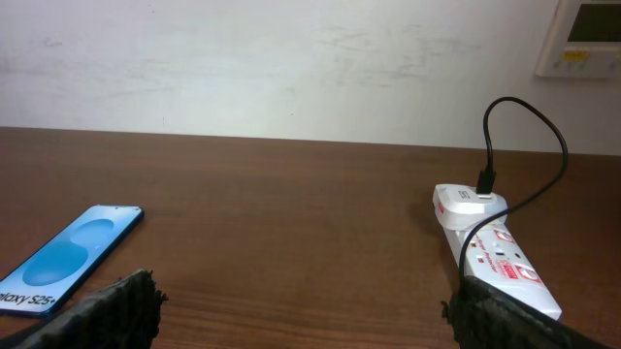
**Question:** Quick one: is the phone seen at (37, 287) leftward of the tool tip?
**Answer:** yes

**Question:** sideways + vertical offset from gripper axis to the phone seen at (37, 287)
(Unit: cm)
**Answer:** You'd move 25.6 cm to the left and 14.9 cm down.

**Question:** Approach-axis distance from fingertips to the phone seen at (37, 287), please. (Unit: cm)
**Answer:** It's 14.9 cm.

